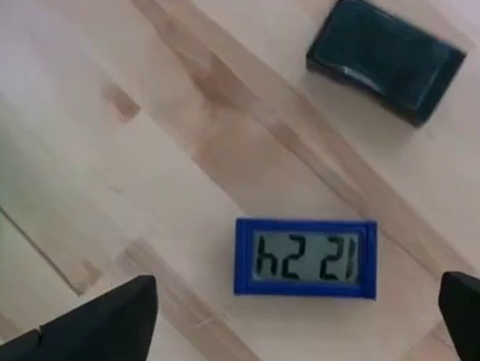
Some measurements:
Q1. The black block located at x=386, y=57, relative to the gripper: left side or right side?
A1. right

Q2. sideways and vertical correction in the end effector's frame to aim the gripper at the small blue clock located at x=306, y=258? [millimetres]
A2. 5 to the right, 21 down

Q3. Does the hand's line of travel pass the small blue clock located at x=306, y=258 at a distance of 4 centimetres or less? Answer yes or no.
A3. Yes.

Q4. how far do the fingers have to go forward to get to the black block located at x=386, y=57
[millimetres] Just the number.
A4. 95

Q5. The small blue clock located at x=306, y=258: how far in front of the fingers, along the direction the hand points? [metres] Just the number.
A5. 0.069

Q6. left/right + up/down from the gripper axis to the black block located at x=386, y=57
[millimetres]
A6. 39 to the right, 61 up

